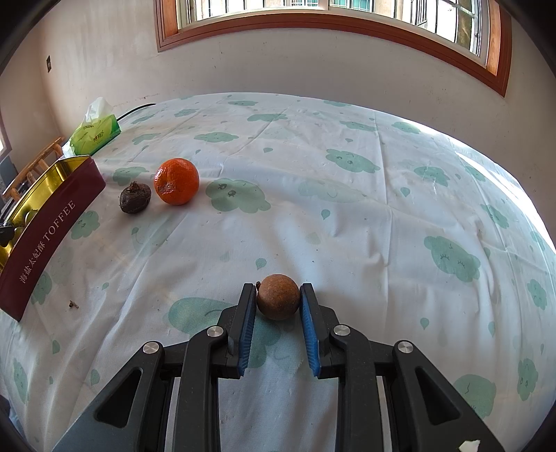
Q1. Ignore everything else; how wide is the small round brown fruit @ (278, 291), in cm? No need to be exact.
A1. 2

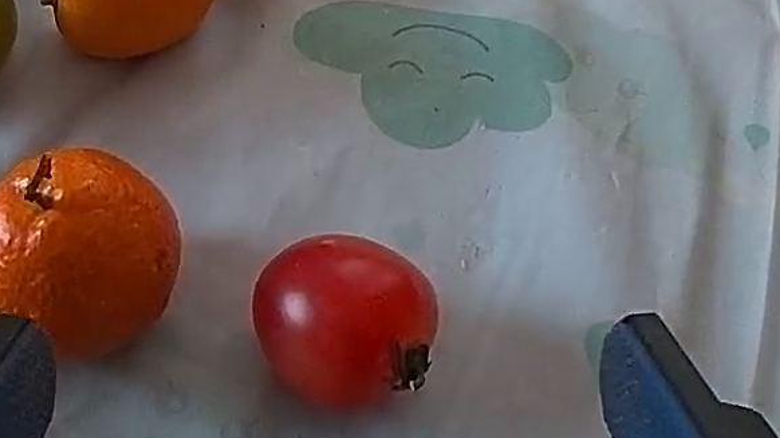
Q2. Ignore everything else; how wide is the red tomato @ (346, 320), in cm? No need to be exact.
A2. 3

